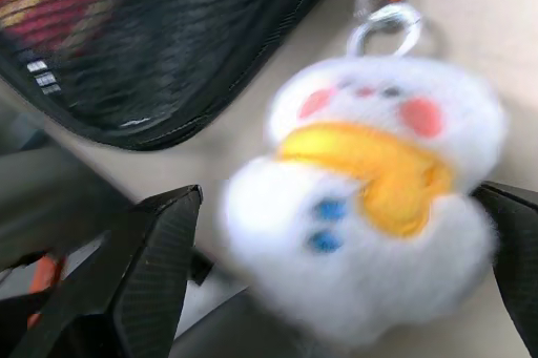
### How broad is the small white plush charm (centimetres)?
Roughly 5.5 cm.

